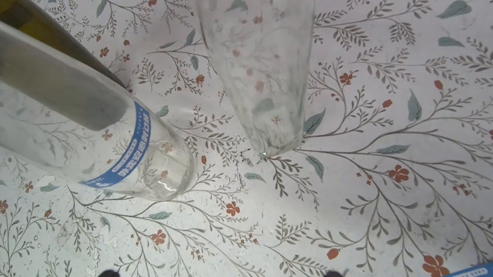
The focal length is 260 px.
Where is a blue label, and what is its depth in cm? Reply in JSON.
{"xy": [130, 147], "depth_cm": 19.1}
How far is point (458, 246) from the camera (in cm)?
22.1
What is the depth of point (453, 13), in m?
0.28
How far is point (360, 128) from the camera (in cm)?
27.1
